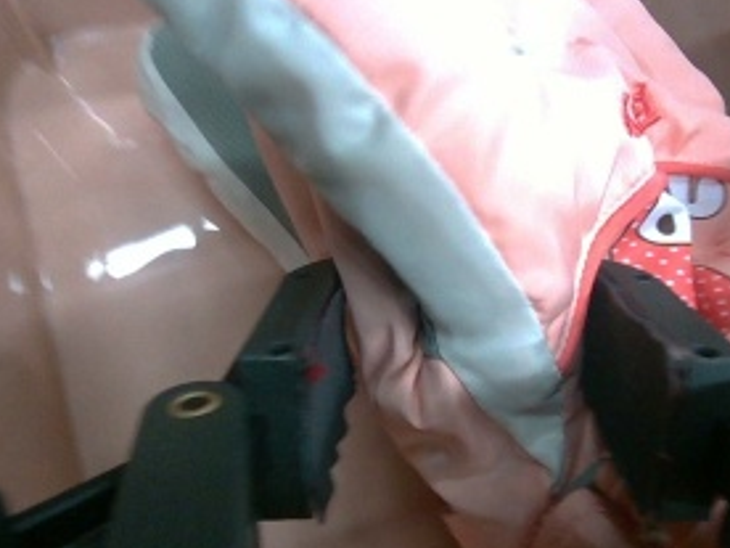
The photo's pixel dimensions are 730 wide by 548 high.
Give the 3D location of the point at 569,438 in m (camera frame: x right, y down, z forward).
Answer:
(0.033, 0.026, 0.089)

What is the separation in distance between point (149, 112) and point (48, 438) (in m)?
0.09

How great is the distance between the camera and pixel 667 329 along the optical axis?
0.07m

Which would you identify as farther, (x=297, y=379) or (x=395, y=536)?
(x=395, y=536)

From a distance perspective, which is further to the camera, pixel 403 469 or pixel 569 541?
pixel 403 469

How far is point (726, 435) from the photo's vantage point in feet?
0.21

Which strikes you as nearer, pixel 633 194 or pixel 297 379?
pixel 297 379

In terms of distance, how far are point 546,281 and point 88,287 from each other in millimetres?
122

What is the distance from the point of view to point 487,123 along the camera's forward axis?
0.09m

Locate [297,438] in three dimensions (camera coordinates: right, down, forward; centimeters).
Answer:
(-0.8, 2.1, 7.3)

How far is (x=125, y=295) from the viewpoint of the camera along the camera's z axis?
0.512ft

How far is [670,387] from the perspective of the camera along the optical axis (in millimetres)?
66

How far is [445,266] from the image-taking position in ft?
0.25

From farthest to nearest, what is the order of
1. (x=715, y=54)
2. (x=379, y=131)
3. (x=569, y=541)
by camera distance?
1. (x=715, y=54)
2. (x=569, y=541)
3. (x=379, y=131)

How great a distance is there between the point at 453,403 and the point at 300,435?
25mm

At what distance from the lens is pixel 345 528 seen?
0.15 meters

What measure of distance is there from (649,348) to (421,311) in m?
0.03

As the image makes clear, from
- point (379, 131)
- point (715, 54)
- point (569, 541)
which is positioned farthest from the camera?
point (715, 54)

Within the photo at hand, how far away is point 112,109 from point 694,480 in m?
0.17

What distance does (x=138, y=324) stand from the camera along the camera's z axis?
0.506 feet

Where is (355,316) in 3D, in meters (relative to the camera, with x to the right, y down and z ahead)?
(-0.001, 0.007, 0.092)

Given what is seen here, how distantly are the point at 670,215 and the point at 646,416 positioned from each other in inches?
1.88

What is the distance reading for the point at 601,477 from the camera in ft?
0.29
